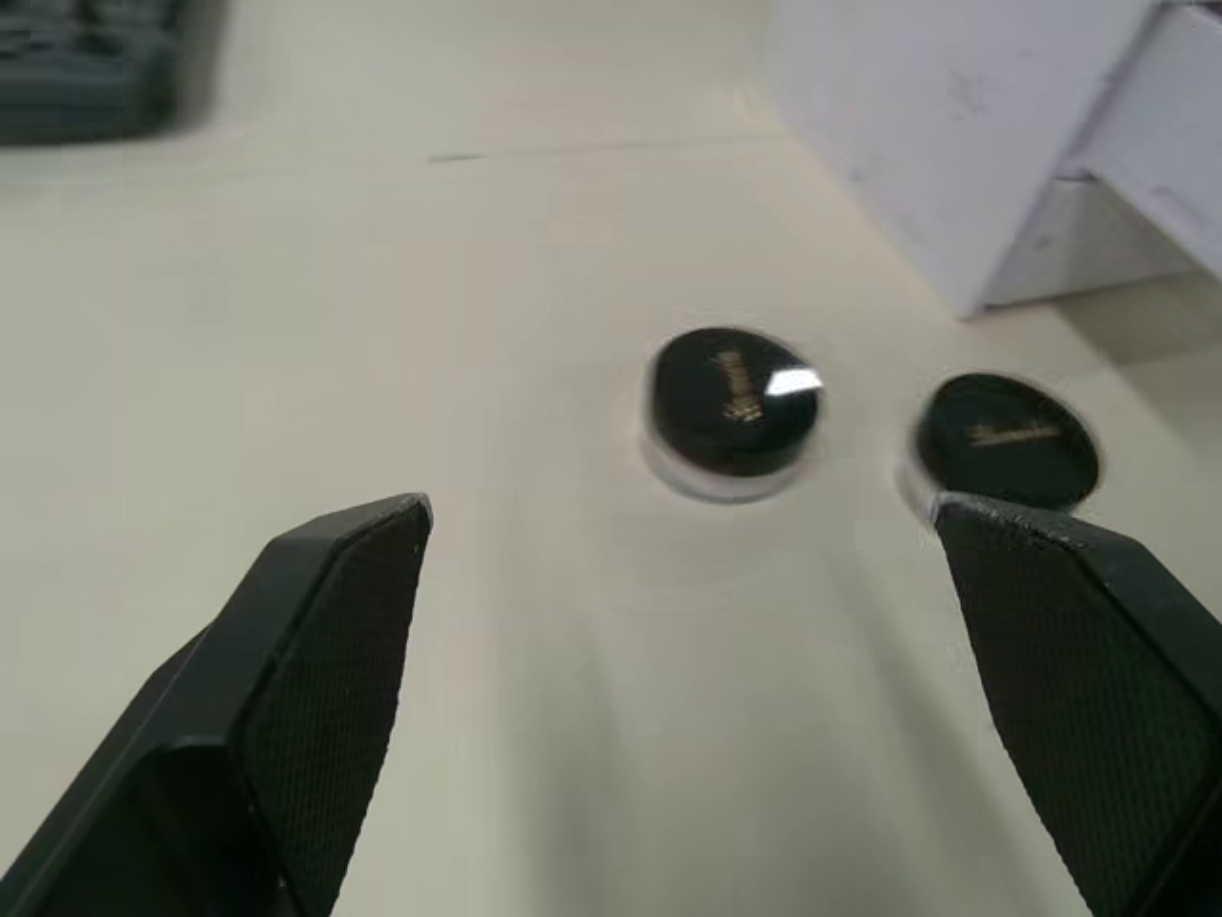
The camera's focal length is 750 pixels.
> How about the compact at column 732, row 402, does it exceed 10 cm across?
No
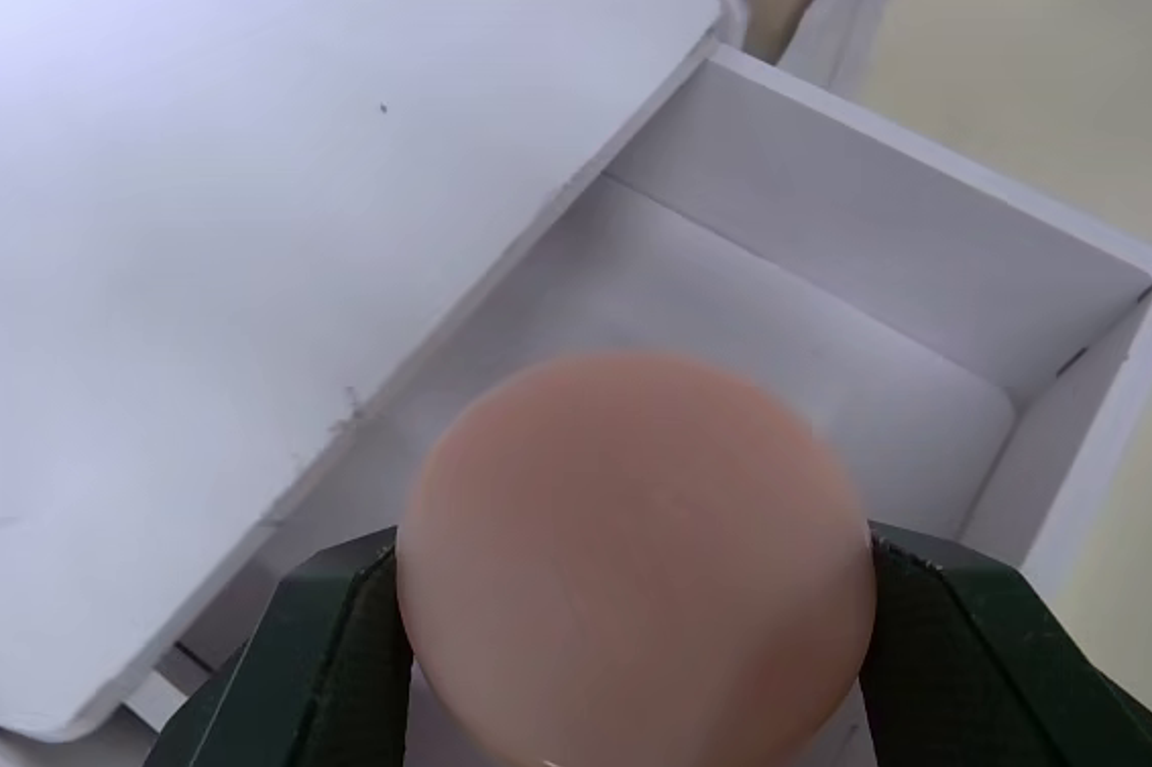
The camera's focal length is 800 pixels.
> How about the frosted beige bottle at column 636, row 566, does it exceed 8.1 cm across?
No
